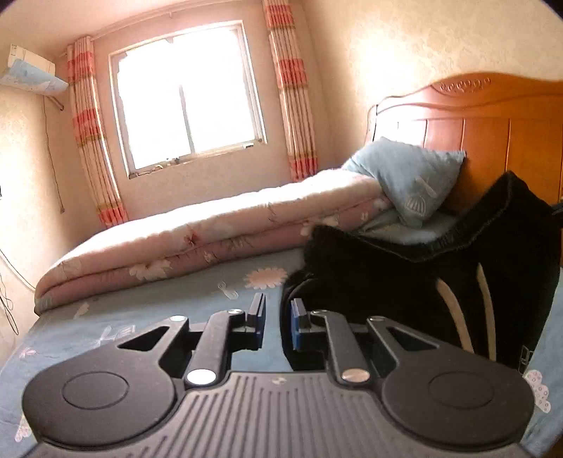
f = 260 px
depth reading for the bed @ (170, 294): 84 centimeters.
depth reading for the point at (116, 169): 210 centimeters.
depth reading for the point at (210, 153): 237 centimeters.
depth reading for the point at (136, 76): 195 centimeters.
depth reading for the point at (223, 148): 239 centimeters.
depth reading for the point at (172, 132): 226 centimeters.
